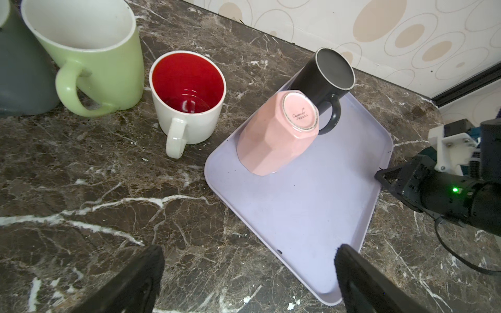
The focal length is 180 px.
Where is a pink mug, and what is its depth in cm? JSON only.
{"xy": [273, 141], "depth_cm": 20.2}
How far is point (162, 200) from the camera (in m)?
0.22
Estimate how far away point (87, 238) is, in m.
0.19
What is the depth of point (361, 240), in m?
0.30
